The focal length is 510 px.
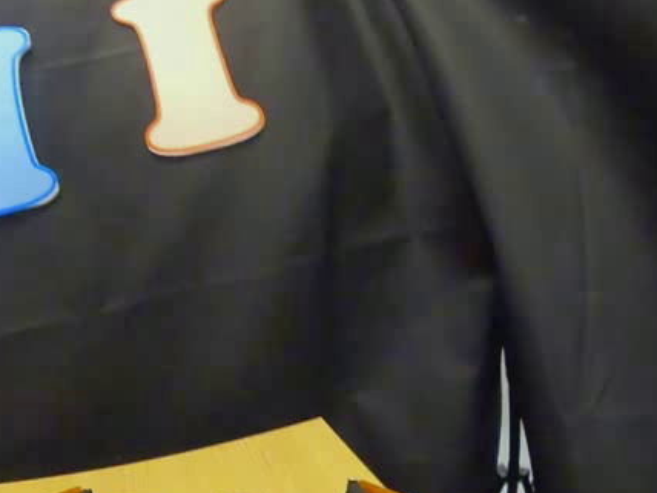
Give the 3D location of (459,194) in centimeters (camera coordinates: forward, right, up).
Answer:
(65.2, 18.0, 8.1)

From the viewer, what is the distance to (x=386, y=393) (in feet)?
2.270

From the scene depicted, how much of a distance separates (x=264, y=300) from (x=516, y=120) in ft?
1.399

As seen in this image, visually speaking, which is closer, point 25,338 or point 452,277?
point 25,338

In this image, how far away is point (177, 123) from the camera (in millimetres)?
618

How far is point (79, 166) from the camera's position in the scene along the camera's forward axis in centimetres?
57.1

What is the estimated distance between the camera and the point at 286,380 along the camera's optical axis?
0.677 meters

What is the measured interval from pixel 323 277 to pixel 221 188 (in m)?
0.196

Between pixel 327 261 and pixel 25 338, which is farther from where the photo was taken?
pixel 327 261

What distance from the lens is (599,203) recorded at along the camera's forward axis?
518 millimetres

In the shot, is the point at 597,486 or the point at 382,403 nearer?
the point at 597,486

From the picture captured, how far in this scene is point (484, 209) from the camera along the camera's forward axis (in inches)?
23.55

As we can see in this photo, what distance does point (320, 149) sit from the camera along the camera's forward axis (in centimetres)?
67.7

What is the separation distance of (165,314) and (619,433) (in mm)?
604

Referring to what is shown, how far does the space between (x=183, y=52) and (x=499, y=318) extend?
1.957 ft

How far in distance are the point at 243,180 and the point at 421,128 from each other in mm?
262

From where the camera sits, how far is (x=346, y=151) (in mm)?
688

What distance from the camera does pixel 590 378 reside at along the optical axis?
50.7cm

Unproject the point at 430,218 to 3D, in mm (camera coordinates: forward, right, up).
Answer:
(671, 142, 44)

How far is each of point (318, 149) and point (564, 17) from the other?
406mm

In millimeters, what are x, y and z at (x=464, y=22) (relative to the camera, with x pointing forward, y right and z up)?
(608, 206, 350)
